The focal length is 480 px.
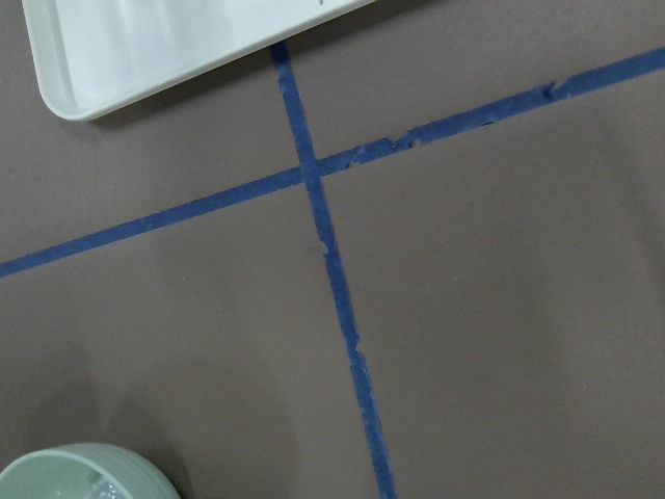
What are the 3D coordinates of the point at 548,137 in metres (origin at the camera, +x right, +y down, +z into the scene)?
(0.105, -0.054, 0.236)

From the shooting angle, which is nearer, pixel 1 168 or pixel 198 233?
pixel 198 233

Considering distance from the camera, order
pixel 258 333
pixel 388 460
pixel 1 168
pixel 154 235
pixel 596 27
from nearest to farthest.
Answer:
pixel 596 27
pixel 388 460
pixel 258 333
pixel 154 235
pixel 1 168

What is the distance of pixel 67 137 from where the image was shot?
330 mm

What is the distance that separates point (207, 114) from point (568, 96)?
0.202m

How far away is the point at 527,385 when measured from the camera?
0.241 meters

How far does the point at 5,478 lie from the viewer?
0.915 feet

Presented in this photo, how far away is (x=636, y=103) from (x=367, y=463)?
0.749ft

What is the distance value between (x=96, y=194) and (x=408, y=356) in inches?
9.07

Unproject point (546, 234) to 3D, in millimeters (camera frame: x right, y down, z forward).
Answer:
(105, -7, 237)

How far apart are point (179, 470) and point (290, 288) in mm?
141

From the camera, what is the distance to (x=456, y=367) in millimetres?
252

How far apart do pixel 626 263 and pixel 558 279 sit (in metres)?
0.030

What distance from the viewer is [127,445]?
0.318 meters

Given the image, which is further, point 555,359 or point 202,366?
point 202,366

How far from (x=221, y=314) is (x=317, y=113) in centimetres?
13.3

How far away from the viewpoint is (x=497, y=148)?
24.4 centimetres

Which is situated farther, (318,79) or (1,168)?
(1,168)

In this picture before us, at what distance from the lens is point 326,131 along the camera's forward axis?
0.891 feet

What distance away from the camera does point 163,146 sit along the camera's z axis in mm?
306

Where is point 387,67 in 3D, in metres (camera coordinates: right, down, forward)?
(0.029, -0.098, 0.260)

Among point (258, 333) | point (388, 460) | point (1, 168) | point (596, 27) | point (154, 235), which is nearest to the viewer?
point (596, 27)

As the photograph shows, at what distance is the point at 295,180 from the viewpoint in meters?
0.278
